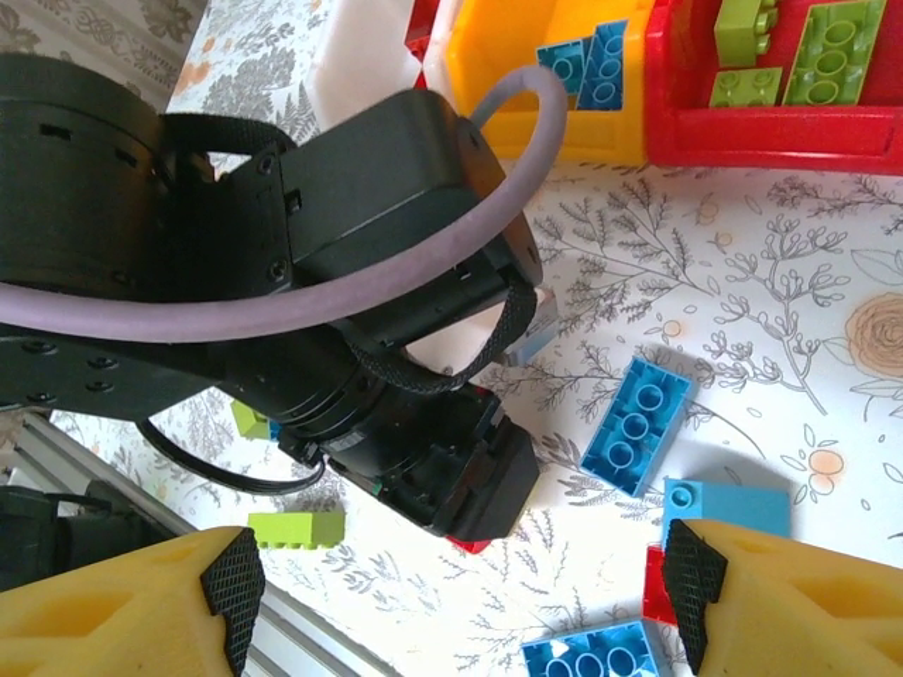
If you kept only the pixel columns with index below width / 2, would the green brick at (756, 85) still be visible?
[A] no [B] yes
A
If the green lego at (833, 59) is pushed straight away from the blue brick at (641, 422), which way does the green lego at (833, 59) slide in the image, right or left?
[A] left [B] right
B
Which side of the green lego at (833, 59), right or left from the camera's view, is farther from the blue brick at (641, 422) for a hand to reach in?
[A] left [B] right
B
